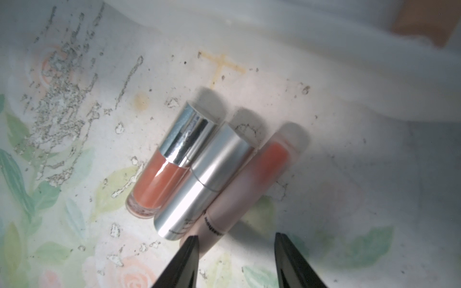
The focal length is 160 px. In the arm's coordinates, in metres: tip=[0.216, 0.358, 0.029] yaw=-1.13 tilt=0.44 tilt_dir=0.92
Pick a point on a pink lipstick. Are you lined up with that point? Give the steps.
Pink lipstick: at (249, 184)
Where the gripper would land: (239, 225)
Error right in the image ≈ 0.009 m
Error up in the image ≈ 0.032 m
Image right, in the arm's axes = (cos(yaw), sin(yaw)) = (cos(-1.13), sin(-1.13)) = (0.427, -0.904)
Image up, in the arm's axes = (-sin(yaw), cos(yaw)) = (0.904, 0.427)
Move = error right * image right + error up * image up = 0.009 * (0.427, -0.904) + 0.032 * (0.904, 0.427) = (0.033, 0.006) m
Goal = tip + move = (0.216, 0.358) + (0.033, 0.006) = (0.249, 0.364) m
Length of the move = sqrt(0.033^2 + 0.006^2) = 0.034 m
Lined up (within 0.02 m)? 0.034 >= 0.02, so no
